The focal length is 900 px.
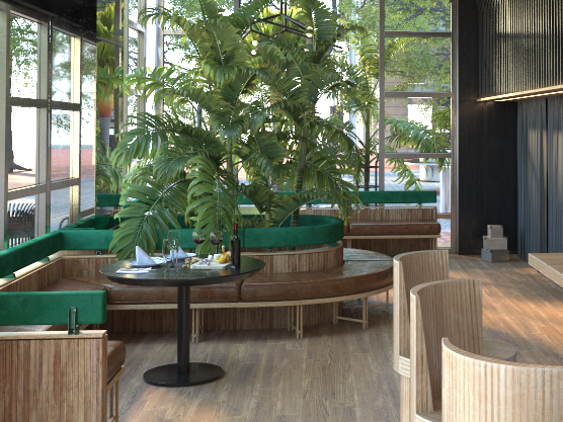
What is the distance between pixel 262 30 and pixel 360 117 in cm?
174

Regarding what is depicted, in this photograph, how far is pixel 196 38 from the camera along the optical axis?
8.30 metres

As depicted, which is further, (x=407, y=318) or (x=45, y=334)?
(x=45, y=334)

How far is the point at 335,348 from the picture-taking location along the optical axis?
23.2 feet

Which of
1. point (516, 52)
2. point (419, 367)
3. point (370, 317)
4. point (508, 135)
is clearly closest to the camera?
point (419, 367)

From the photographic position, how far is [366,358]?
6741mm

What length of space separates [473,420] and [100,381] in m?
2.99

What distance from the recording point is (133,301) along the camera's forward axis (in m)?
7.33

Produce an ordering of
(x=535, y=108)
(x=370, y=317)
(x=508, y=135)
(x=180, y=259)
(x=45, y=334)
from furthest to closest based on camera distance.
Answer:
(x=508, y=135)
(x=535, y=108)
(x=370, y=317)
(x=180, y=259)
(x=45, y=334)

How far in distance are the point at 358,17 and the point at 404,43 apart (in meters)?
0.70

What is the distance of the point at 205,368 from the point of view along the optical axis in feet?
21.4

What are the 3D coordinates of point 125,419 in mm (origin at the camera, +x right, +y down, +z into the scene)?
(-884, 1193, 5587)

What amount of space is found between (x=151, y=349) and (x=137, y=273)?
1.32m

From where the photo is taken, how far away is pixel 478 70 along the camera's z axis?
11.6 metres

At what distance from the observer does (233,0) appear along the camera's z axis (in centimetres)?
1180

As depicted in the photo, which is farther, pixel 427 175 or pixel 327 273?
pixel 427 175

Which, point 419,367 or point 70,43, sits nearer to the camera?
point 419,367

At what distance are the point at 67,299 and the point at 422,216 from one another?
752cm

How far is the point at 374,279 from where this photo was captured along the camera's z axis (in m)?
7.63

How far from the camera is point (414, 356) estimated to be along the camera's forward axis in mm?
3161

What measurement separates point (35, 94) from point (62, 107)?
26 centimetres

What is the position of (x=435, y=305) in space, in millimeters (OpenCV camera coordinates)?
(577, 351, 3371)

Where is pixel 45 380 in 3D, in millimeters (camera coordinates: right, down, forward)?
(-1185, 845, 4942)
